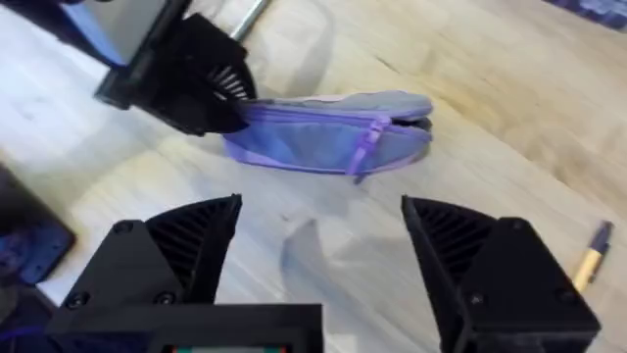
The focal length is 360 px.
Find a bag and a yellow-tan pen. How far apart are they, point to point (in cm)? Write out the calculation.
Bag: at (313, 137), depth ≈ 32.8 cm
Yellow-tan pen: at (591, 257), depth ≈ 35.6 cm
Difference in the image plane ≈ 30.0 cm
Depth difference = 35.6 − 32.8 = 2.8 cm
Total distance = √(difference in the image plane² + depth difference²) = √(30.0² + 2.8²) = 30.1 cm
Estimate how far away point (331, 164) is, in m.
0.353
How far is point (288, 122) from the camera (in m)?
0.319
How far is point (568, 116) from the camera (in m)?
0.386
